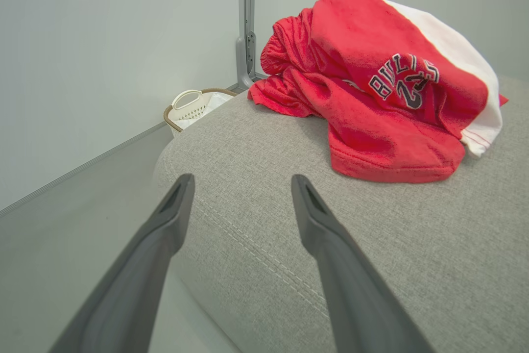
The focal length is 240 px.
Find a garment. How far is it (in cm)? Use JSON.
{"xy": [377, 97], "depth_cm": 20.2}
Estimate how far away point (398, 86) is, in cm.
19.5
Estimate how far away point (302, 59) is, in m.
0.243
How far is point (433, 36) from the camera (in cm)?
21.5
